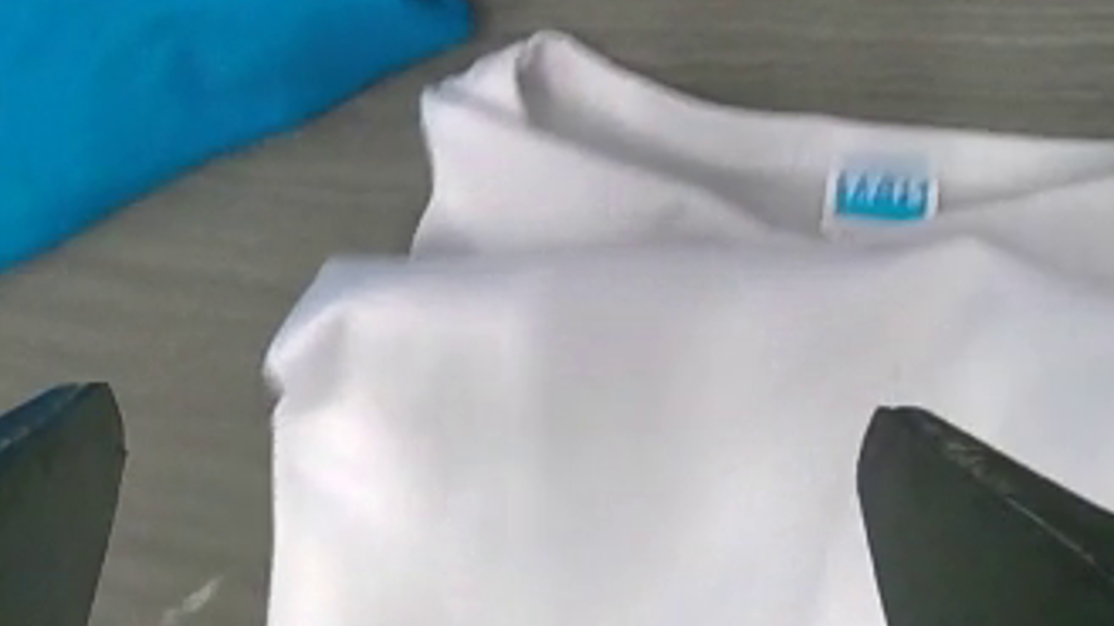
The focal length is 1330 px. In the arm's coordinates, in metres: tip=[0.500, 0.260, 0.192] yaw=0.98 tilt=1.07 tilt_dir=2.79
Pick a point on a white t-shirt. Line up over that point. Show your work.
White t-shirt: at (773, 580)
Where the gripper would land: (754, 447)
Offset right in the picture ≈ 0.003 m
Offset up in the picture ≈ -0.027 m
Picture right, in the arm's axes = (cos(yaw), sin(yaw)) = (cos(0.98), sin(0.98)) = (0.557, 0.830)
Picture up, in the arm's axes = (-sin(yaw), cos(yaw)) = (-0.830, 0.557)
Move = offset right × picture right + offset up × picture up = 0.003 × (0.557, 0.830) + (-0.027) × (-0.830, 0.557) = (0.024, -0.013) m
Goal = tip + move = (0.500, 0.260) + (0.024, -0.013) = (0.524, 0.247) m
Length of the move = √(0.024² + (-0.013)²) = 0.027 m
Lined up before the move (within 0.02 m)? 0.027 ≥ 0.02, so no
